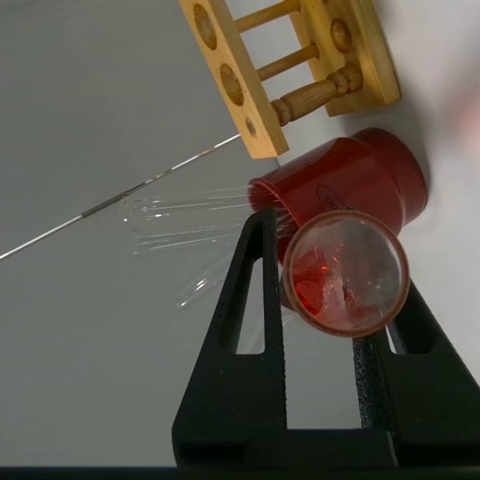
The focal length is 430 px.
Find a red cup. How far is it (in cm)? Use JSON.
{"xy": [359, 174], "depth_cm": 25.2}
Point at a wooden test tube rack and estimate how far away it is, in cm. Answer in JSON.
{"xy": [344, 52], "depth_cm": 25.3}
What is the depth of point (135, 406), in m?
0.452
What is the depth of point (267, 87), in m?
0.392
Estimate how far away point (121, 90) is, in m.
0.391
